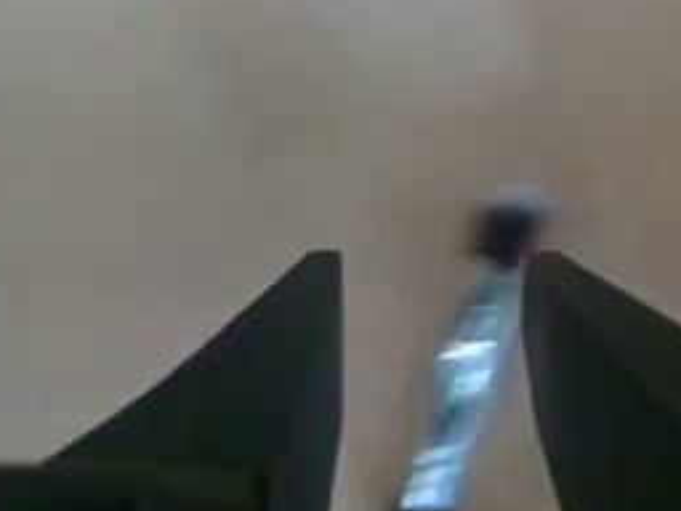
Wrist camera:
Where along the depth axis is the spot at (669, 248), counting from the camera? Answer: Around 13.2 cm.
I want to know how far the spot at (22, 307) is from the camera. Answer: Around 12.2 cm.
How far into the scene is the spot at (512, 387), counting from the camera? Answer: Around 13.6 cm.
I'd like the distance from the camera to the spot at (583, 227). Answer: Around 13.0 cm.
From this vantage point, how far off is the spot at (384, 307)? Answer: Around 12.9 cm.
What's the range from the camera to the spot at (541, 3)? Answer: Around 11.9 cm.
